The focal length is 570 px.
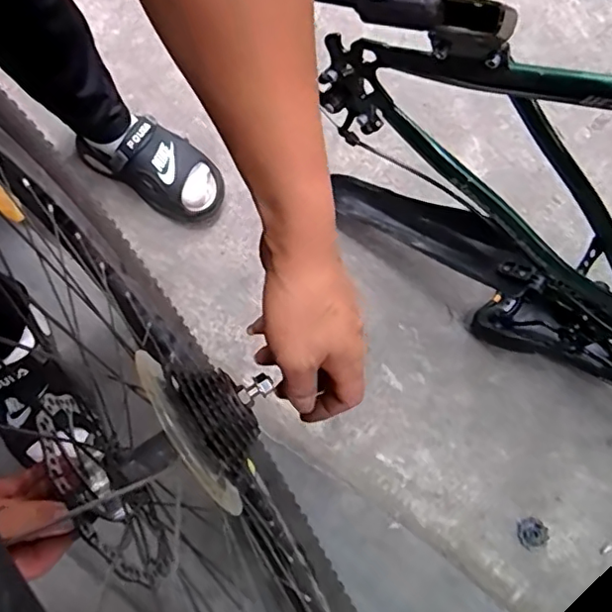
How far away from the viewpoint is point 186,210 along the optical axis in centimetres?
89.1

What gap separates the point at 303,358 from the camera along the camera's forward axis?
349mm

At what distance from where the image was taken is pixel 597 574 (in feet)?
2.487

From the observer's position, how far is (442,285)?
898 millimetres

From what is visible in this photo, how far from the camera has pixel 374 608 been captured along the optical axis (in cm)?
67.6

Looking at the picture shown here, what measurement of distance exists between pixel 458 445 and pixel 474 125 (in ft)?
1.793

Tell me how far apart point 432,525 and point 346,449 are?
155mm

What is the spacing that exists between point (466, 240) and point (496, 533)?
16.19 inches

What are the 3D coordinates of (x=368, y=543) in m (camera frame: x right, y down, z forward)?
(0.077, 0.289, 0.691)

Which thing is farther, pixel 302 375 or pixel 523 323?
pixel 523 323

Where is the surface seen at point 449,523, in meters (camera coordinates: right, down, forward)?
(0.198, 0.300, 0.783)

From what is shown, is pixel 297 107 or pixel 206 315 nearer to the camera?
pixel 297 107

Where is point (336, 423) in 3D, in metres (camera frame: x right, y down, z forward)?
(0.044, 0.171, 0.828)

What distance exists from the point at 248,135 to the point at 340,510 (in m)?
0.548

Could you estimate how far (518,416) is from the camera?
831 mm

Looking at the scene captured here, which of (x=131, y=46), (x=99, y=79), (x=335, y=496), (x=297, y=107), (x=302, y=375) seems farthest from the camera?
(x=131, y=46)

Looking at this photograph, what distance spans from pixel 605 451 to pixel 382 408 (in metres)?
0.324

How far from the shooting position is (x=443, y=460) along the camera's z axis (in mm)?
812

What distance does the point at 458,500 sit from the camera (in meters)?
0.793

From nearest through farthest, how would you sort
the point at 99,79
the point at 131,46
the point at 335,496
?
the point at 335,496 → the point at 99,79 → the point at 131,46

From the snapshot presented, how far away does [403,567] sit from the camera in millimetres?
683

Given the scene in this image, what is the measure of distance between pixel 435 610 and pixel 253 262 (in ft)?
1.772

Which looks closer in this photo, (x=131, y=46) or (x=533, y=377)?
(x=533, y=377)
